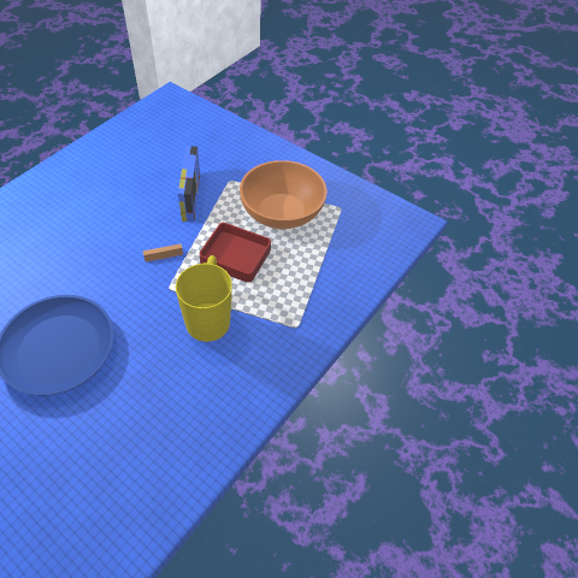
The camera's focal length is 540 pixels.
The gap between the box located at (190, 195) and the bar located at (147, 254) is 7 centimeters.
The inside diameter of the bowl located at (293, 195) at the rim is 14 centimeters.
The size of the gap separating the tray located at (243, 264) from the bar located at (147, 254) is 3 centimeters.
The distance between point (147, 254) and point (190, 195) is 12 centimeters.
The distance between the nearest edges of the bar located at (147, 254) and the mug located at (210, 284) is 9 centimeters.
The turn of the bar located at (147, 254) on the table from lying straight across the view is 17°.
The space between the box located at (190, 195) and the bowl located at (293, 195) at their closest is 8 centimeters.
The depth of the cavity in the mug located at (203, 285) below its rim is 9 centimeters.
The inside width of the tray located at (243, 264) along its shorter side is 8 centimeters.
